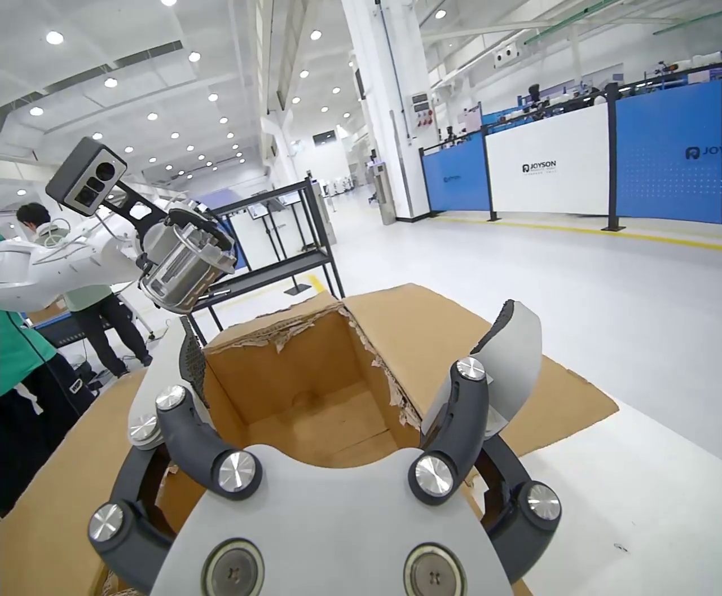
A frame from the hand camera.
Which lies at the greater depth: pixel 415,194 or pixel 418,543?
pixel 415,194
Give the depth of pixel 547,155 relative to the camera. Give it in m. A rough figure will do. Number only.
2.5
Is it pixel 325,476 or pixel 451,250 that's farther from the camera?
pixel 451,250
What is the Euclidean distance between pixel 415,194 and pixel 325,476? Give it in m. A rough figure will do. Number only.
4.7
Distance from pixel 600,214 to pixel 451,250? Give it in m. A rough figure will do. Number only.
1.5
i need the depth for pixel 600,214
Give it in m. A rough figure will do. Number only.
2.4
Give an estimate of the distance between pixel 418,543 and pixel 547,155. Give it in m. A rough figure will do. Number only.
3.5
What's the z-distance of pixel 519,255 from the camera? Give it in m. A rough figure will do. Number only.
2.2
